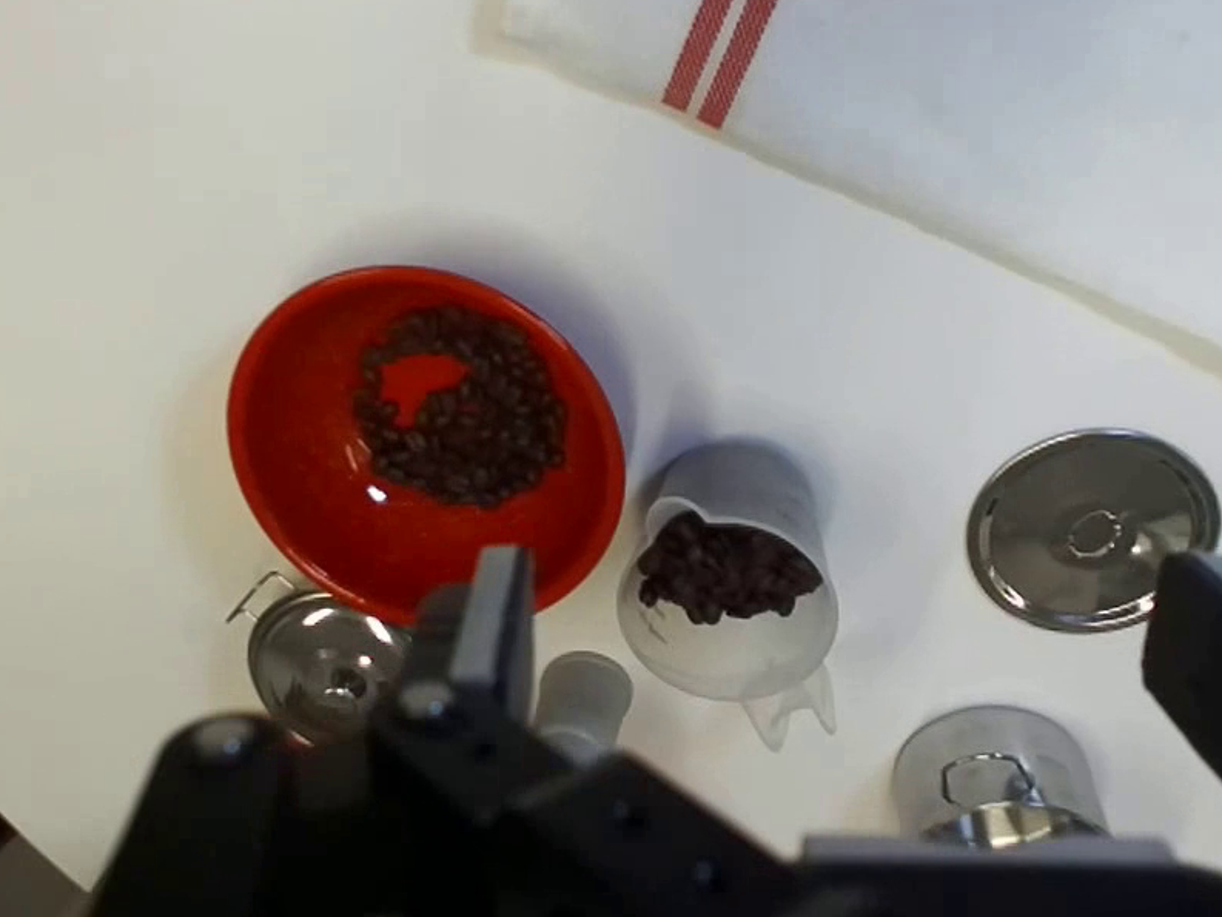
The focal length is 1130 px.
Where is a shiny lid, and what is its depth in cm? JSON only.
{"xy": [324, 651], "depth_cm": 52.1}
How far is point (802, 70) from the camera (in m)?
0.41
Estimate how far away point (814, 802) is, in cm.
57.2
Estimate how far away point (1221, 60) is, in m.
0.39
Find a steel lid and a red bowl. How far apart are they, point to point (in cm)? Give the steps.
Steel lid: at (1097, 501), depth ~ 46.7 cm
Red bowl: at (365, 532), depth ~ 49.9 cm
Offset in the image plane ~ 31.0 cm
Depth offset = 49.9 - 46.7 = 3.2 cm
Distance = sqrt(offset in the image plane**2 + depth offset**2) = sqrt(31.0**2 + 3.2**2) = 31.2 cm
